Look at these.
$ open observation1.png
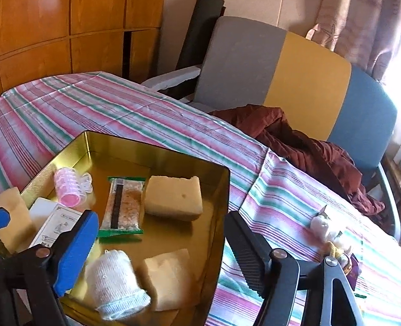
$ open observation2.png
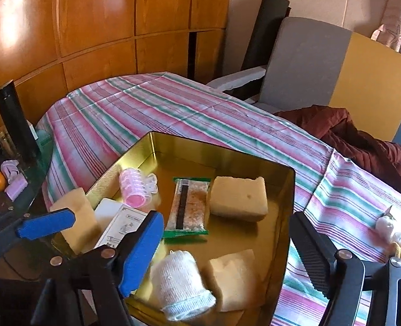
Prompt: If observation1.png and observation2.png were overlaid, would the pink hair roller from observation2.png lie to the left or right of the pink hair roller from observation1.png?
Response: right

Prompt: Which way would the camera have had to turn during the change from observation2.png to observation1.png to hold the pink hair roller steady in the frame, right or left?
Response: left

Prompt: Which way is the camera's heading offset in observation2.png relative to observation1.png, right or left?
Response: left

